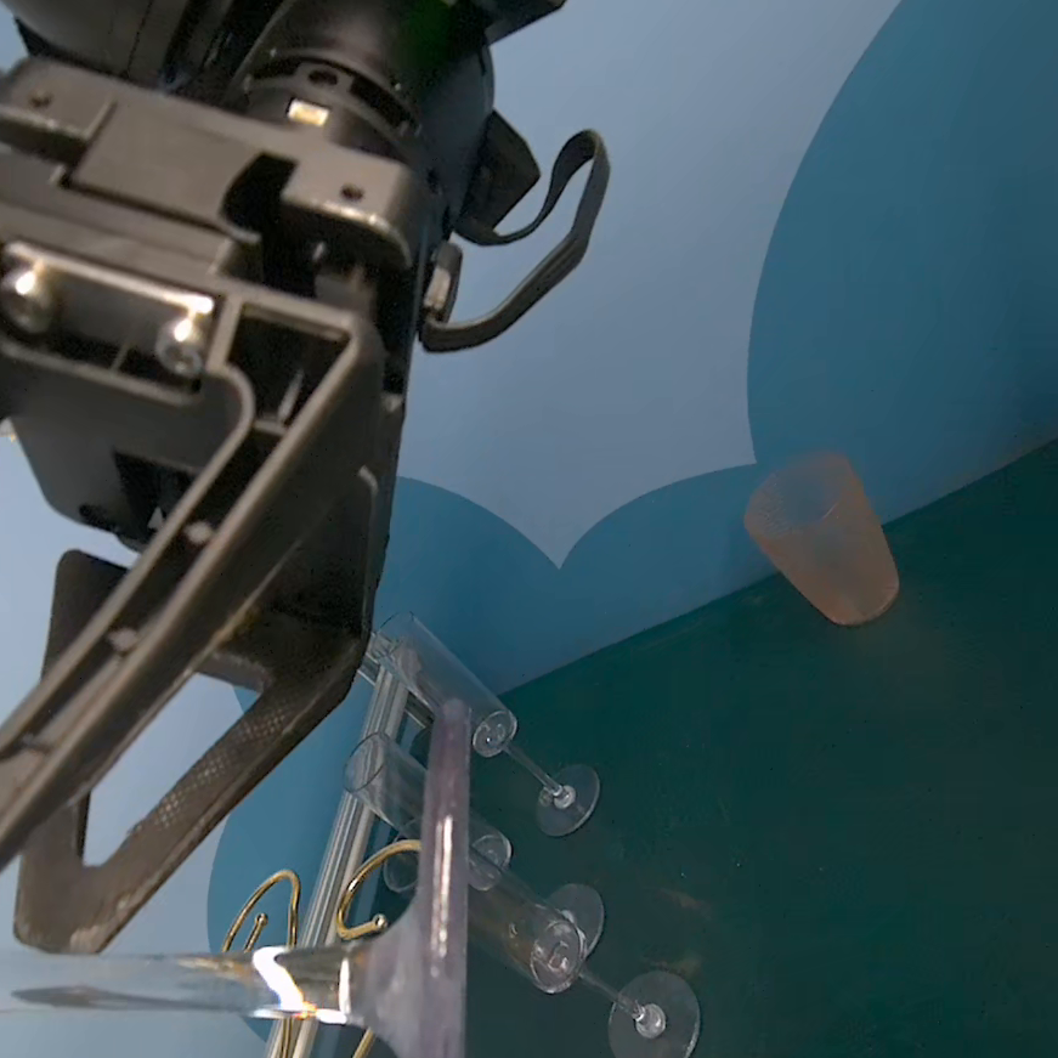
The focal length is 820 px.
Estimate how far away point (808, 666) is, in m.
0.649
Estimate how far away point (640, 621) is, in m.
0.841
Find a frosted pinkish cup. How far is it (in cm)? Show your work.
Position in the image: (821, 543)
Opposite edges: (782, 467), (868, 622)
Span in the image = √((868 − 782)² + (622 − 467)²) = 177 px
True span ≈ 13.1 cm
Depth = focal length × true span ÷ span in the image = 820 × 13.1 ÷ 177 = 60.7 cm
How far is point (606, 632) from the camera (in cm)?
85.8
